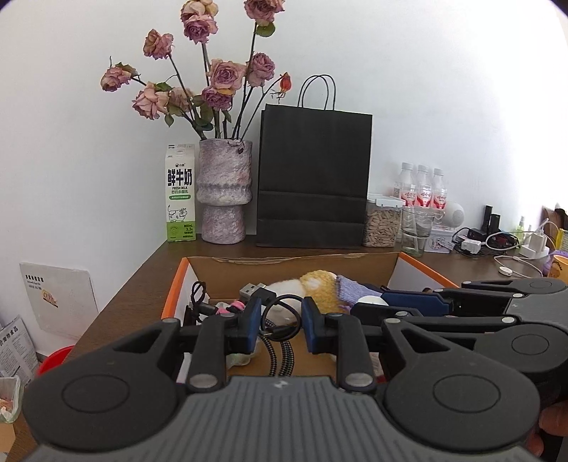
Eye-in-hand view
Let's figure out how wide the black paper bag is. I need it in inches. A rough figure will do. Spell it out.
Ten inches.
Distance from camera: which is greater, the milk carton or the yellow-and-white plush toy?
The milk carton.
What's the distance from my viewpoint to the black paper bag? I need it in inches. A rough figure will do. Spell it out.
Twenty-three inches.
